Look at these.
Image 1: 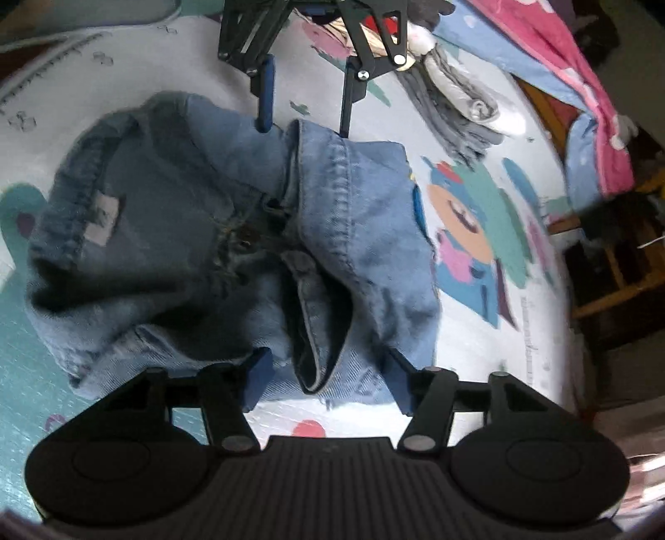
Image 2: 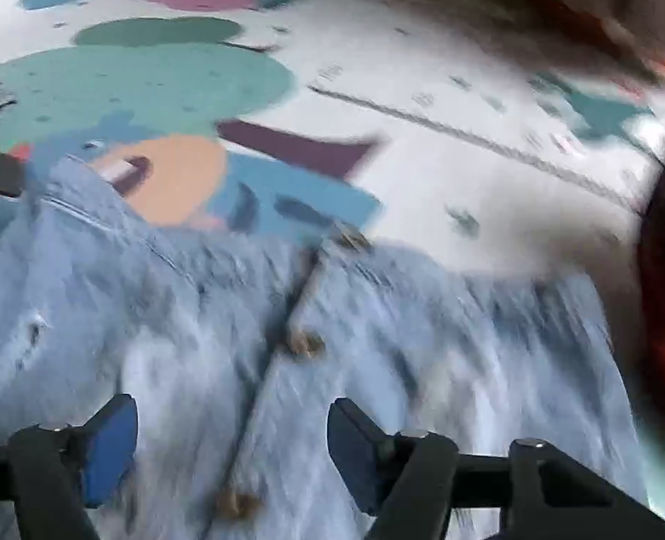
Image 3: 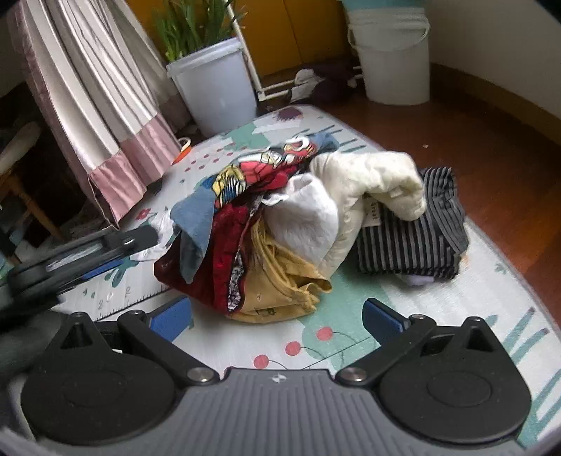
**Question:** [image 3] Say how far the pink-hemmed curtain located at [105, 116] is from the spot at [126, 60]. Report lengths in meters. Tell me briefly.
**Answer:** Somewhere around 0.240 m.

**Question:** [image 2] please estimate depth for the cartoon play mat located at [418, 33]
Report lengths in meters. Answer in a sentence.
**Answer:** Its depth is about 0.569 m.

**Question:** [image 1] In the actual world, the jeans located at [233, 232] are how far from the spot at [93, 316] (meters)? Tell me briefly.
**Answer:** Around 0.097 m, point to point.

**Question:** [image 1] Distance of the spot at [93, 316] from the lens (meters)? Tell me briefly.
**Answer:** Depth: 0.113 m.

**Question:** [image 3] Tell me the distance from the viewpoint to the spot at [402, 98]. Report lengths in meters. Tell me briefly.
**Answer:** Maybe 0.785 m.

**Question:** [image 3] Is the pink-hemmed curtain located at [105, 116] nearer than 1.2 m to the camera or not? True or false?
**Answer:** True

